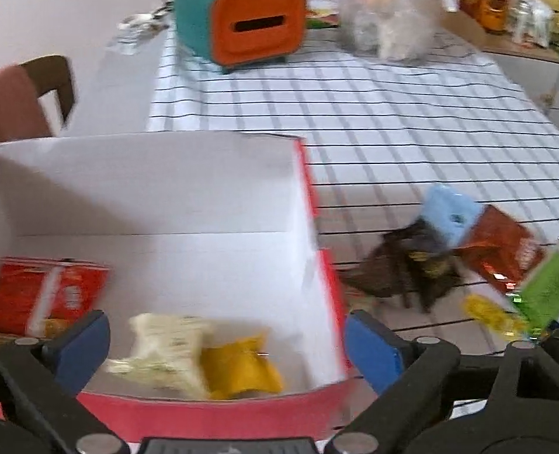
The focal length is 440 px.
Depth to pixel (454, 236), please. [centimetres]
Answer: 39.3cm
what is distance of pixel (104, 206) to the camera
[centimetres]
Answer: 37.1cm
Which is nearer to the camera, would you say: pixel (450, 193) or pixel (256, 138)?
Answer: pixel (256, 138)
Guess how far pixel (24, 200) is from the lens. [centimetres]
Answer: 35.2cm
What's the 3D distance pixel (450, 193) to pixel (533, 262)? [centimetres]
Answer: 11.3cm
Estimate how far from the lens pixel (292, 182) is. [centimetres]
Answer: 37.1cm
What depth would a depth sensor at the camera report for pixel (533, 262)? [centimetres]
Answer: 35.7cm
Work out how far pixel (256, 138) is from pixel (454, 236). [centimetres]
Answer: 20.8cm
